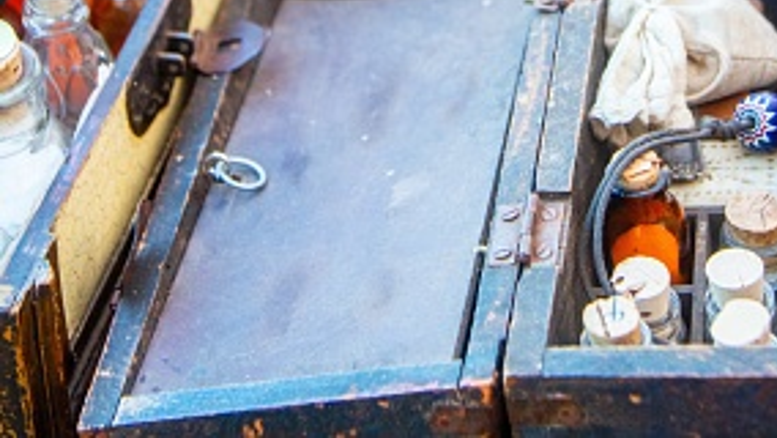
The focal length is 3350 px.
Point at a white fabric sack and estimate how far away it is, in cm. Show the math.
Position in the image: (679, 47)
Opposite edges: (592, 108), (748, 1)
Apparent size = sqrt((748 - 592)**2 + (108 - 1)**2) = 189 px
Real size ~ 6.1 cm
Distance = focal length * real size / apparent size = 3350 * 6.1 / 189 = 108.1 cm
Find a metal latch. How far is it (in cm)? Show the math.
Position in the image: (187, 58)
Opposite edges: (127, 102), (244, 20)
Apparent size = sqrt((244 - 127)**2 + (102 - 20)**2) = 143 px
Real size ~ 4.6 cm
Distance = focal length * real size / apparent size = 3350 * 4.6 / 143 = 107.8 cm
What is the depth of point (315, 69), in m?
1.114
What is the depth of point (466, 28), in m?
1.112
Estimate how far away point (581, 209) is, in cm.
102.4
